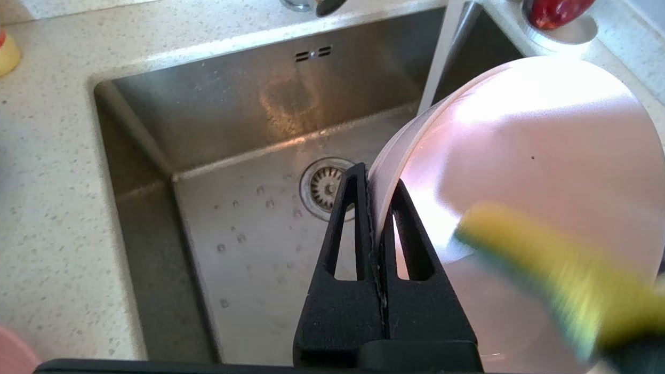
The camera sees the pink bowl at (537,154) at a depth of 6.9 in.
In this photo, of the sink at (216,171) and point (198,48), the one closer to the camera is point (198,48).
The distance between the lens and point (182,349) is 13.2 in.
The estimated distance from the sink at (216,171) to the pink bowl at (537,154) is 18.9 in.
